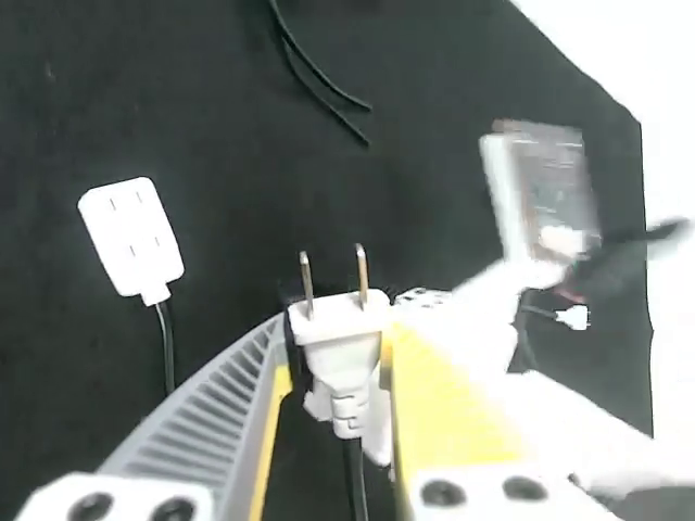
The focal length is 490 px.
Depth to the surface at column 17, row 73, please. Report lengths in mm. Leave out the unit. 225
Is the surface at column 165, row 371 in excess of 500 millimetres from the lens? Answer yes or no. No.
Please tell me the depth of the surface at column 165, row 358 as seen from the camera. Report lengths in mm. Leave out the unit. 247
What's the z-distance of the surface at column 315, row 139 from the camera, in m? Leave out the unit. 0.329
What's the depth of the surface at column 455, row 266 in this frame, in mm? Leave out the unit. 401
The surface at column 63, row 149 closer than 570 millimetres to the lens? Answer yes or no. Yes.
